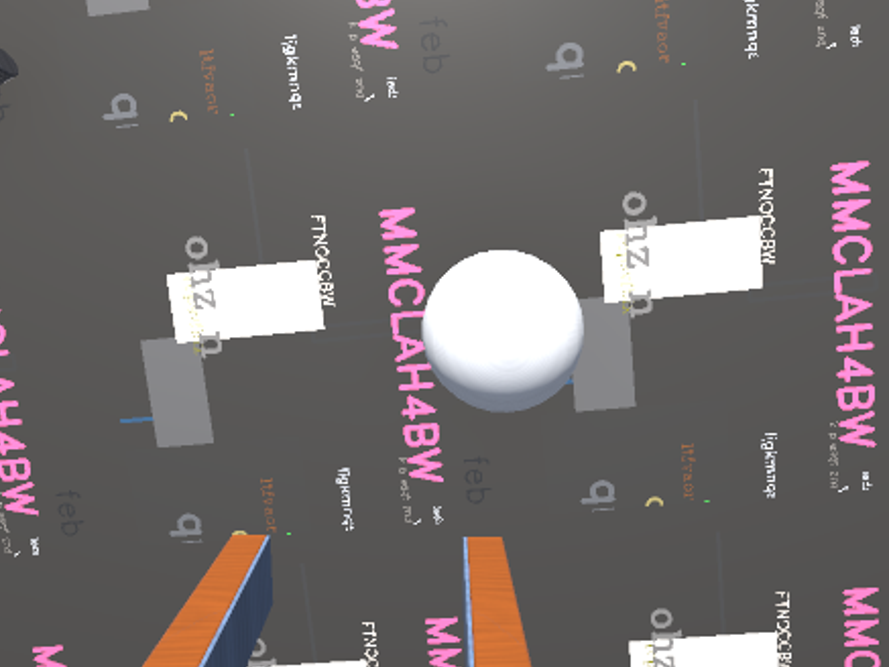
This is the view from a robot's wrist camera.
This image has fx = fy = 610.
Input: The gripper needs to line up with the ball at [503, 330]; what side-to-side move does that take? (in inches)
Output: Right 1.4in.
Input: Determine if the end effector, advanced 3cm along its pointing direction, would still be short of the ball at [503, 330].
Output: Yes.
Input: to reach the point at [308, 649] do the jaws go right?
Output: No.
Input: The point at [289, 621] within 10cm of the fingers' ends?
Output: No.
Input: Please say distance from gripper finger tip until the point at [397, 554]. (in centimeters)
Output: 13.0cm.
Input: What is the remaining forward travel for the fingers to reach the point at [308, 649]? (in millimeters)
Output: 110mm.
